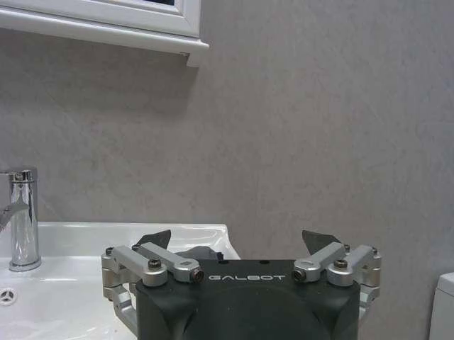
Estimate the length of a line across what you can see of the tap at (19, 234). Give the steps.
Real size ≈ 19.2 cm
Edge pixels: (17, 168), (21, 271)
Size in pixels = √((21 - 17)² + (271 - 168)²) = 103 px
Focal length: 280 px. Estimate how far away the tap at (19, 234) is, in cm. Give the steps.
Depth = focal length · real size / size in pixels = 280 · 19.2 / 103 = 52.2 cm
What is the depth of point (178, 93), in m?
0.63
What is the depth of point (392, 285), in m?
0.82
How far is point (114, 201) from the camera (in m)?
0.62
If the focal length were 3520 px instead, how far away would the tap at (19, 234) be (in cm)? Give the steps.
Depth = focal length · real size / size in pixels = 3520 · 19.2 / 103 = 656.2 cm
